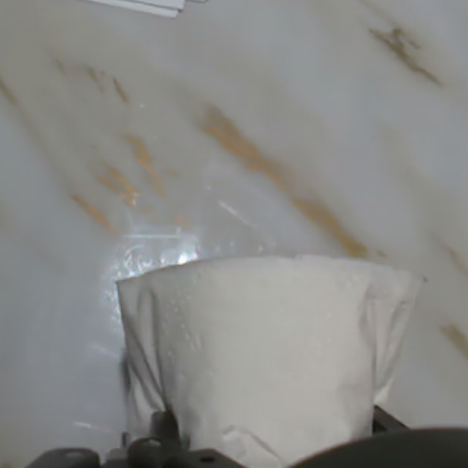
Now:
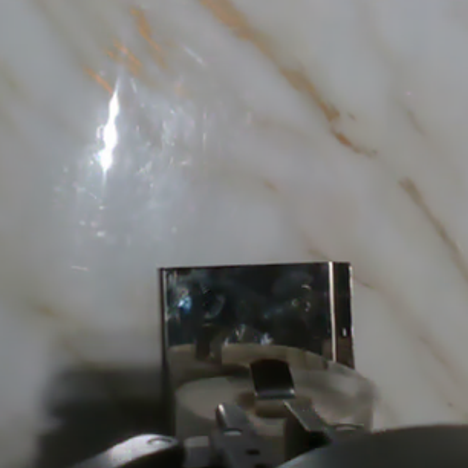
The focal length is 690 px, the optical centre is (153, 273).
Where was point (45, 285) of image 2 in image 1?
[12, 442]
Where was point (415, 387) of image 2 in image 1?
out of view
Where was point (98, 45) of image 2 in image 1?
[91, 172]
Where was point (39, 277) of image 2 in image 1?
[6, 432]
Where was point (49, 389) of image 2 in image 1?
out of view
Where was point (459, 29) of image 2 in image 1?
out of view
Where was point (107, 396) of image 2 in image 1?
out of view
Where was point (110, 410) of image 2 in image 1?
out of view
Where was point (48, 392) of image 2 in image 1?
out of view
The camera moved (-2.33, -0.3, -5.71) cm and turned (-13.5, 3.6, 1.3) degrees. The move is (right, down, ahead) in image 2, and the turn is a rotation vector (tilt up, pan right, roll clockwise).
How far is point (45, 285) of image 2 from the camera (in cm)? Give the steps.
Same point in image 1: (12, 442)
Lens distortion: small
Without the rotation = (12, 442) rotated by (13.5, -3.6, -1.3) degrees = (-27, 281)
Parallax in x = -27 - 45 = -72 px
Pixels from centre = -27 - 153 = -180 px
Depth = (focal length · move right - pixels from centre · move ahead) / parallax = (690 · (-2.33) - (-180) · (-5.71)) / (-72) = (-1607.7 - 1027.8) / (-72) = -2635.5 / (-72) = 36.6 cm
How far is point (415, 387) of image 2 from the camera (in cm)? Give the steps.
Same point in image 1: out of view, so can't triangulate
Depth ≈ 38.7 cm
